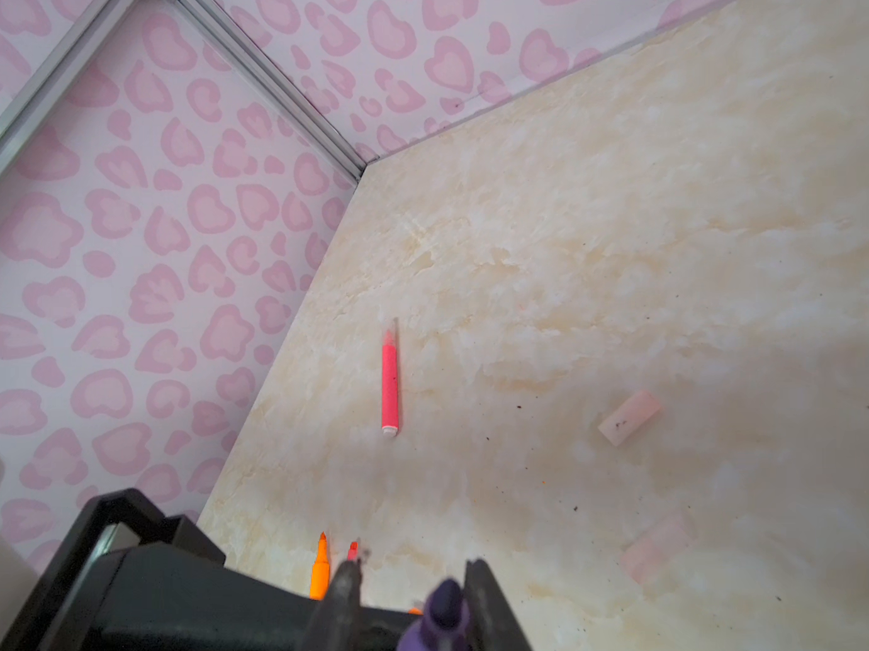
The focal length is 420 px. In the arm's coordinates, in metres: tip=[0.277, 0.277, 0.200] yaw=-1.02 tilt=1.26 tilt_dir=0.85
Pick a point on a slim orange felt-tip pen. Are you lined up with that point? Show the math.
Slim orange felt-tip pen: at (323, 550)
Where the gripper would land if lowered straight down: (668, 646)
Error right in the picture ≈ -0.264 m
Error up in the picture ≈ 0.085 m
Picture right, in the arm's axes = (cos(yaw), sin(yaw)) = (cos(-1.02), sin(-1.02)) = (0.523, -0.852)
Picture up, in the arm's axes = (-sin(yaw), cos(yaw)) = (0.852, 0.523)
Move = error right × picture right + error up × picture up = -0.264 × (0.523, -0.852) + 0.085 × (0.852, 0.523) = (-0.066, 0.269) m
Target = tip + move = (0.277, 0.277) + (-0.066, 0.269) = (0.211, 0.546) m
Distance to move = √((-0.066)² + 0.269²) = 0.277 m
Lined up (within 0.02 m)? 0.277 ≥ 0.02, so no
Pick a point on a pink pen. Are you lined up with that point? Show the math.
Pink pen: at (390, 414)
Where the gripper would land if lowered straight down: (668, 646)
Error right in the picture ≈ -0.178 m
Error up in the picture ≈ 0.184 m
Picture right, in the arm's axes = (cos(yaw), sin(yaw)) = (cos(-1.02), sin(-1.02)) = (0.523, -0.852)
Picture up, in the arm's axes = (-sin(yaw), cos(yaw)) = (0.852, 0.523)
Move = error right × picture right + error up × picture up = -0.178 × (0.523, -0.852) + 0.184 × (0.852, 0.523) = (0.064, 0.248) m
Target = tip + move = (0.277, 0.277) + (0.064, 0.248) = (0.341, 0.525) m
Distance to move = √(0.064² + 0.248²) = 0.256 m
Lined up (within 0.02 m)? 0.256 ≥ 0.02, so no
